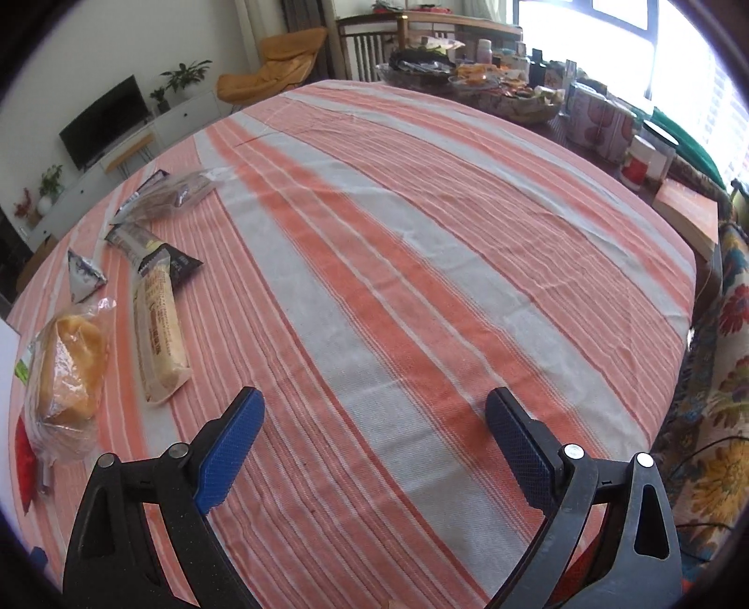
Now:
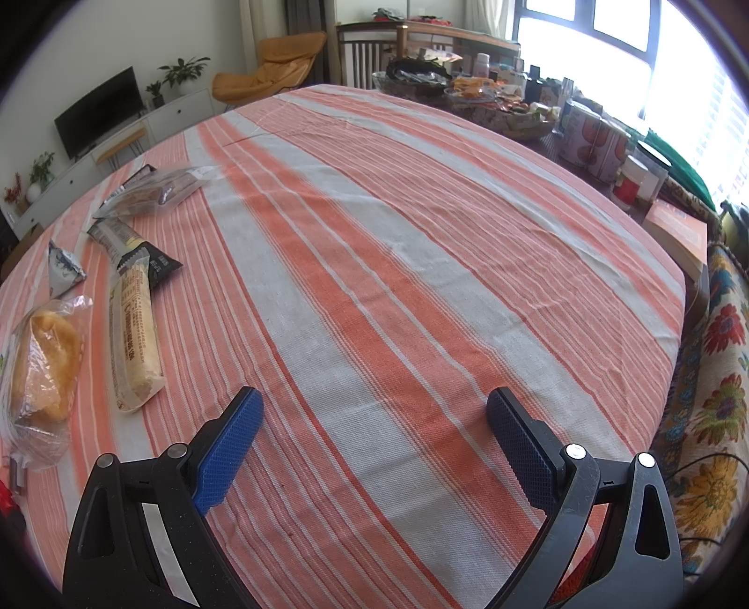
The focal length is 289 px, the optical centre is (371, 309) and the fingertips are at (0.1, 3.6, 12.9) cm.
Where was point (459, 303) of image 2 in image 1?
[469, 285]
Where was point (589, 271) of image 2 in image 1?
[597, 252]
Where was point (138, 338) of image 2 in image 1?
[163, 334]
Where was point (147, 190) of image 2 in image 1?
[162, 194]
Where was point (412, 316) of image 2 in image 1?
[424, 300]
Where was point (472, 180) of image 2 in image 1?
[478, 167]
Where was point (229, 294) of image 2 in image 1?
[249, 288]
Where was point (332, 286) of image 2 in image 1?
[347, 274]
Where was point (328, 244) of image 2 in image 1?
[342, 235]
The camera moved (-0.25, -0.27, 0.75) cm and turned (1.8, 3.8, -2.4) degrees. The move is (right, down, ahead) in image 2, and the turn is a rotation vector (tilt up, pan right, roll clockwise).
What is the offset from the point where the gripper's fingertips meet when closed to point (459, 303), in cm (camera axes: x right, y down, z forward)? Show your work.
In image 1: (469, 285)
Lens distortion: small
With the camera's turn undone = (469, 285) rotated by (-1.8, -3.8, 2.4) degrees = (449, 298)
Parallax in x = 449 - 459 = -10 px
Pixels from centre = 449 - 371 = 78 px
Depth = (focal length * move right - pixels from centre * move ahead) / parallax = (289 * (-0.25) - 78 * 0.75) / (-10) = (-72.25 - 58.5) / (-10) = -130.75 / (-10) = 13.1 cm
Right of the camera = (x - centre x) * depth / focal length = (459 - 371) * 13.1 / 289 = 4.0 cm
Down from the camera = (y - centre y) * depth / focal length = (303 - 309) * 13.1 / 289 = -0.3 cm
From the fingertips = (right, down, depth) - fingertips = (4.0, -0.3, 13.1) - (0.1, 3.6, 12.9) = (3.9, -3.9, 0.2) cm
If I closed now, would that point be between the fingertips? no
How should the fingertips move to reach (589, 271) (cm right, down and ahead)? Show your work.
In image 1: (597, 252)
Lens distortion: too large to triangulate
Estimated depth ≈ 15.2 cm
Right of the camera ≈ 14.6 cm
Down from the camera ≈ -2.5 cm
From the fingertips = (right, down, depth) - fingertips = (14.6, -2.5, 15.2) - (0.1, 3.6, 12.9) = (14.5, -6.1, 2.3) cm
If I closed now, would that point be between the fingertips? no
